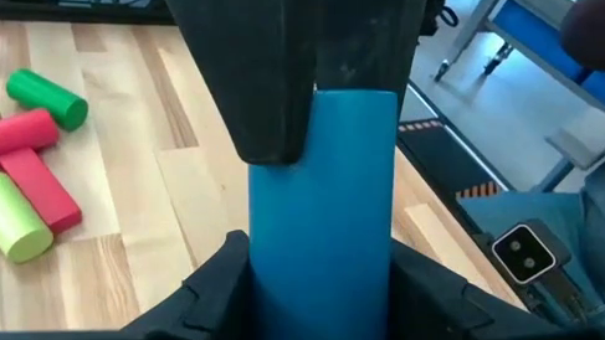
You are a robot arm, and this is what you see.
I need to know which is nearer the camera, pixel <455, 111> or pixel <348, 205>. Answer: Pixel <348, 205>.
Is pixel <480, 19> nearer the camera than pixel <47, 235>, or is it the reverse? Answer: Pixel <47, 235>.
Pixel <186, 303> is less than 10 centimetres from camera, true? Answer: Yep.
